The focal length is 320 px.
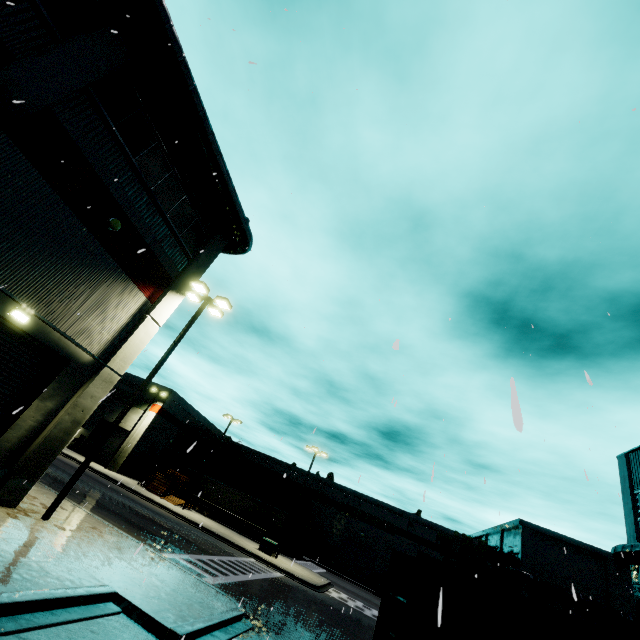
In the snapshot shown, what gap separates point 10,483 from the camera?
32.7 feet

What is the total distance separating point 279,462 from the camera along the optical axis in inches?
2217

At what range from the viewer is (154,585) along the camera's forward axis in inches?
370

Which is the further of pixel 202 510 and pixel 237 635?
pixel 202 510

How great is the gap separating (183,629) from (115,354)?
8979mm

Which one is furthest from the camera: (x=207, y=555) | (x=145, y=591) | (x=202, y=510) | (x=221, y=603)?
(x=202, y=510)

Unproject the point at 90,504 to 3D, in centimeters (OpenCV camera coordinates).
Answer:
(-1228, 987, 1712)

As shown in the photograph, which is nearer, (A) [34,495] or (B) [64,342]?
(B) [64,342]

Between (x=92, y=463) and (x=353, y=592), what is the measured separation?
103ft

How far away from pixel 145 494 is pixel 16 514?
23.9 m

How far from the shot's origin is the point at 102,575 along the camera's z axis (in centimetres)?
840

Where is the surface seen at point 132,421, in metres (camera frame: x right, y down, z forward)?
(-23.93, 12.96, 40.84)

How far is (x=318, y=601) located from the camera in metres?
20.2

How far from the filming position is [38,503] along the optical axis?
11914 mm

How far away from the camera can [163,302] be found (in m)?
14.0

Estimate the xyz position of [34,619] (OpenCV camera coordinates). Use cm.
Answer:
(-519, 545, 582)

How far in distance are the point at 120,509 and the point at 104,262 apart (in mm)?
16485

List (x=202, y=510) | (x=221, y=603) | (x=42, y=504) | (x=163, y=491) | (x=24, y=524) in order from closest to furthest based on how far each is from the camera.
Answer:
1. (x=24, y=524)
2. (x=221, y=603)
3. (x=42, y=504)
4. (x=163, y=491)
5. (x=202, y=510)

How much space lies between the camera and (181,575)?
37.6ft

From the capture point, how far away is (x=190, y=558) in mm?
15797

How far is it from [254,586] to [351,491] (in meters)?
39.4

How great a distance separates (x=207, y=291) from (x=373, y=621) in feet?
83.0

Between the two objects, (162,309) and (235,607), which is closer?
(235,607)
